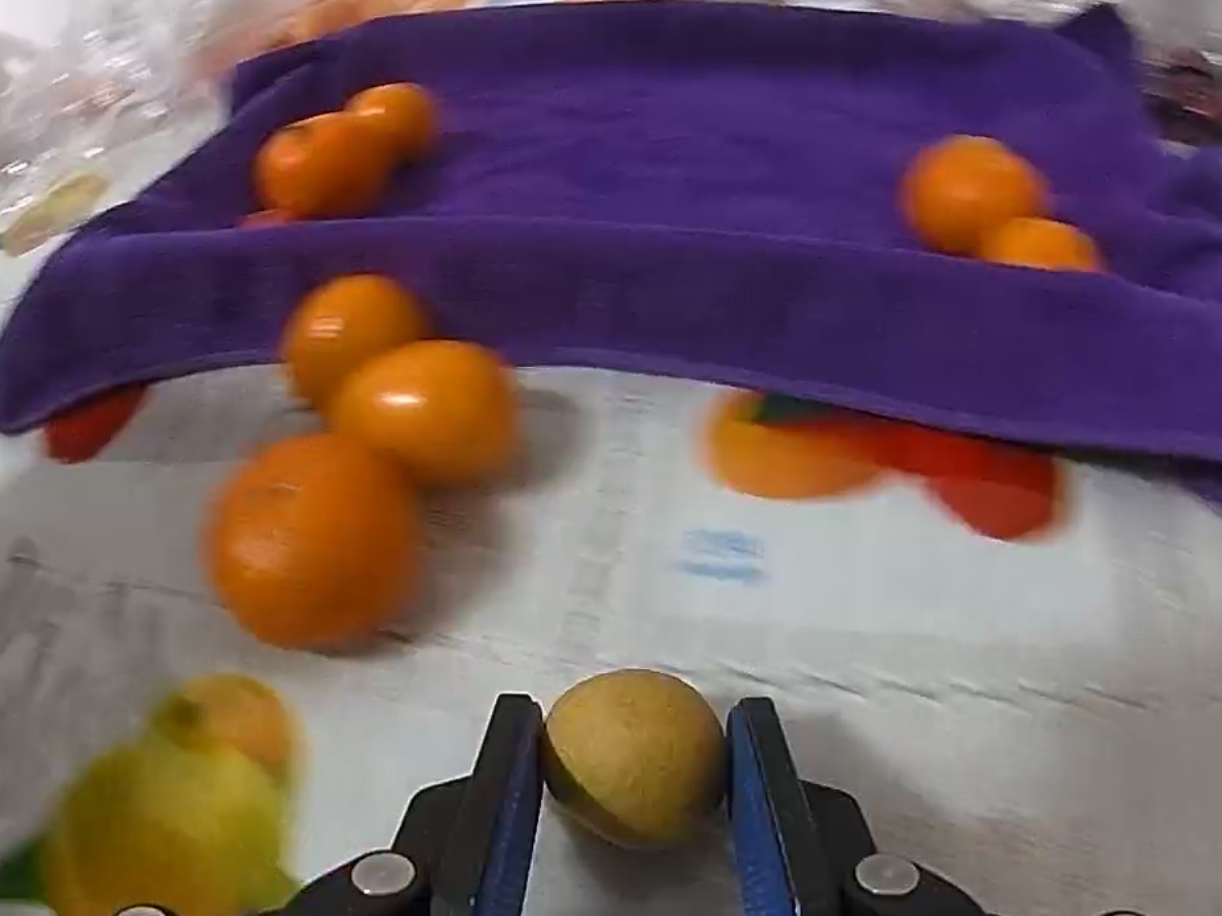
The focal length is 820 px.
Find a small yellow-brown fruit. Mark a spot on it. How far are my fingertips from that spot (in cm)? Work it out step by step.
Where the fingertips would meet: at (639, 738), depth ≈ 12.9 cm
Small yellow-brown fruit: at (635, 760), depth ≈ 10.1 cm
Forward = object depth - fingertip depth = 10.1 - 12.9 = -2.8 cm
Right of the fingertips ≈ -0.1 cm
Down from the fingertips ≈ -0.5 cm
Straight-line distance = √(forward² + right² + down²) = √((-2.8)² + (-0.1)² + (-0.5)²) = 2.8 cm
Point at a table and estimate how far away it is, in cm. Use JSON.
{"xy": [1081, 675], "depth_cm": 13.5}
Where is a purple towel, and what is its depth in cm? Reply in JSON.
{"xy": [685, 199], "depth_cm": 24.2}
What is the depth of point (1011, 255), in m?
0.176
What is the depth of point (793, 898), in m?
0.071
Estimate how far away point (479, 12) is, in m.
0.317
